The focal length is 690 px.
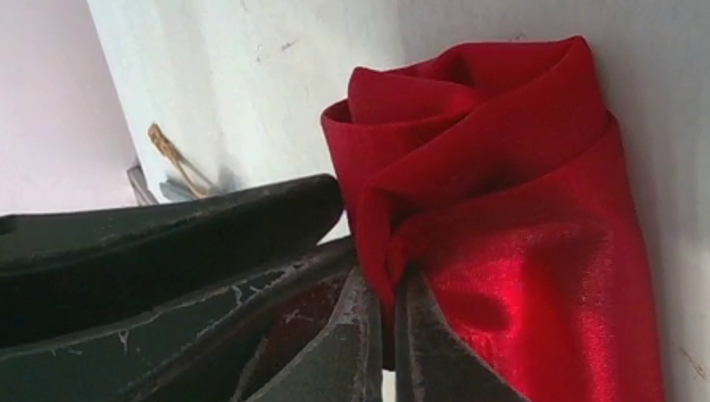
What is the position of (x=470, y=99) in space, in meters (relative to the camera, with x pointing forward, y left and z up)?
(0.131, -0.022, 0.020)

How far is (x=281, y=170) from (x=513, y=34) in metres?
0.182

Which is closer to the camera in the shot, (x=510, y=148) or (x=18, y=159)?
(x=510, y=148)

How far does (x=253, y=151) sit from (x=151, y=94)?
18.1 cm

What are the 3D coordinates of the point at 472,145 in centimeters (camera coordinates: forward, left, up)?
(12.0, -2.1, 1.0)

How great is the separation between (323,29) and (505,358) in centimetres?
12.8

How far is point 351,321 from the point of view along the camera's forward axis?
0.110 metres

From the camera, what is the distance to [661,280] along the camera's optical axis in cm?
13.5

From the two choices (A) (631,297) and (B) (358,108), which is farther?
(B) (358,108)

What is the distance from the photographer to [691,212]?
4.79 inches

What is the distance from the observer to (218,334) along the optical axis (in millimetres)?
133

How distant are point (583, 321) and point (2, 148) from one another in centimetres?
66.0

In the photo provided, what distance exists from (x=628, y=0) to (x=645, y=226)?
45 mm

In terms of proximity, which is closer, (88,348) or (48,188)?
(88,348)

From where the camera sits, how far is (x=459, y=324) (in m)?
0.137

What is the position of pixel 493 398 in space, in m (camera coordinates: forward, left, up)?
(0.080, -0.016, -0.023)

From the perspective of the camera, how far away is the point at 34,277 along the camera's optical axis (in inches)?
5.38

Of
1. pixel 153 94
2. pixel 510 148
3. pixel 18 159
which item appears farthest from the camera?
pixel 18 159

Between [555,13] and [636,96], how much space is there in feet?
0.077

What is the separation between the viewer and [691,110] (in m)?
0.114

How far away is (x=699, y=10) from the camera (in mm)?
106

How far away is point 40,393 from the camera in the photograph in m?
0.113

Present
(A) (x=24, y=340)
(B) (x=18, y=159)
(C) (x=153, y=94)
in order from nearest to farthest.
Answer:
(A) (x=24, y=340) < (C) (x=153, y=94) < (B) (x=18, y=159)
